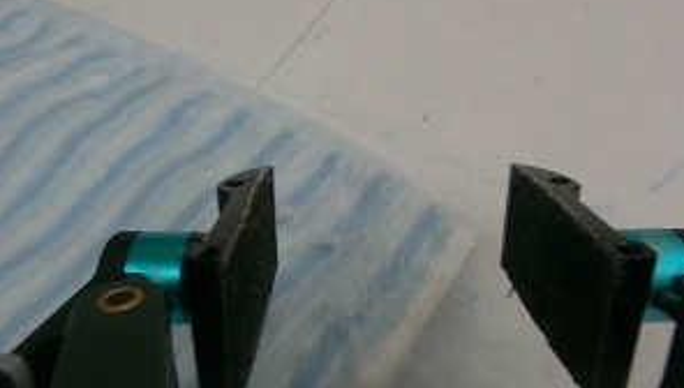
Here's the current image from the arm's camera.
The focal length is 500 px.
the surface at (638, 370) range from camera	12cm.
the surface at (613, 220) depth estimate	14cm.
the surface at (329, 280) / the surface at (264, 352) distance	3cm.
